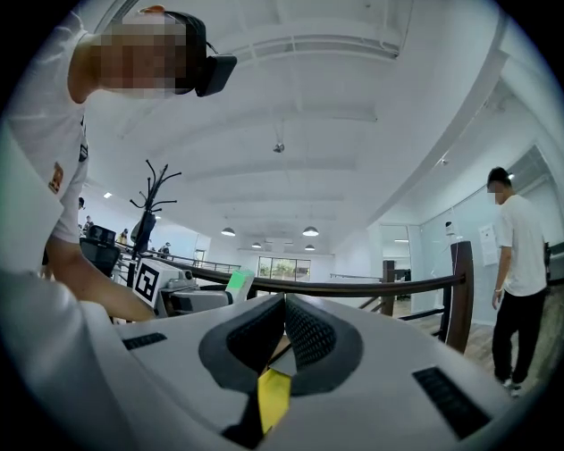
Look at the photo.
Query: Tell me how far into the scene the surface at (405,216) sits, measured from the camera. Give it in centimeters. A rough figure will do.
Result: About 330 cm from the camera.
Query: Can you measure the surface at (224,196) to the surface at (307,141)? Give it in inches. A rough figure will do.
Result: The distance is about 162 in.
